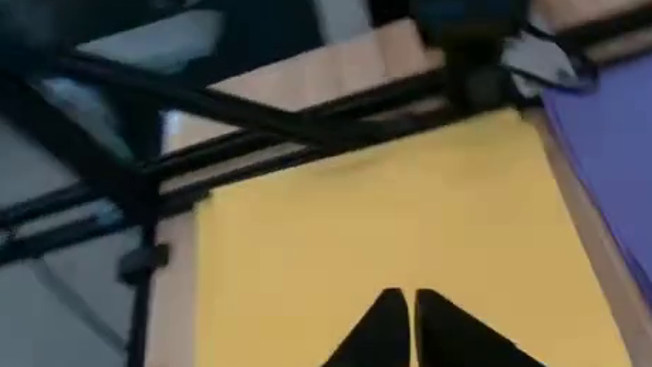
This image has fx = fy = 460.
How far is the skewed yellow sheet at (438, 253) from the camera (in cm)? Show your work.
Real size ≈ 33.2 cm
Opposite edges: (199, 272), (580, 242)
Size in pixels = √((580 - 199)² + (272 - 242)²) = 382 px
Distance = focal length × real size / size in pixels = 460 × 33.2 / 382 = 40.0 cm
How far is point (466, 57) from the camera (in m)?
0.381
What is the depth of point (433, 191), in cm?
40.7
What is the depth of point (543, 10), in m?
0.468
